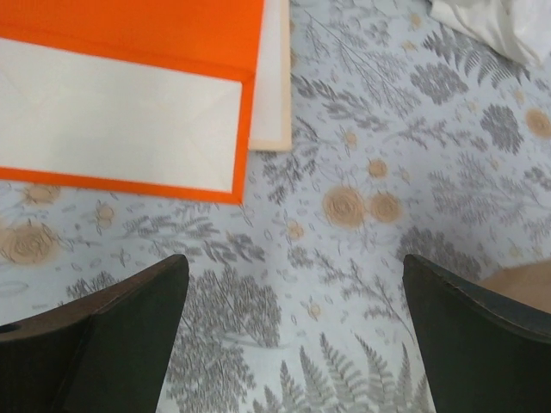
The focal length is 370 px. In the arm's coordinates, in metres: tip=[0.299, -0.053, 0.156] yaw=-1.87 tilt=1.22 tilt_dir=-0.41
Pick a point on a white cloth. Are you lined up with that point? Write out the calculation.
White cloth: at (516, 25)
Going straight down, the gripper lands at: (242, 295)
Offset right in the picture: about 0.292 m
Offset up in the picture: about 0.310 m
Picture right, in the arm's axes = (cos(yaw), sin(yaw)) = (cos(-1.87), sin(-1.87)) = (-0.295, -0.956)
Picture up, in the arm's axes = (-sin(yaw), cos(yaw)) = (0.956, -0.295)
Move = offset right * picture right + offset up * picture up = 0.292 * (-0.295, -0.956) + 0.310 * (0.956, -0.295) = (0.210, -0.371) m
Target = tip + move = (0.299, -0.053) + (0.210, -0.371) = (0.509, -0.424) m
Distance to move = sqrt(0.210^2 + (-0.371)^2) = 0.426 m
Lined up (within 0.02 m)? 0.426 >= 0.02, so no
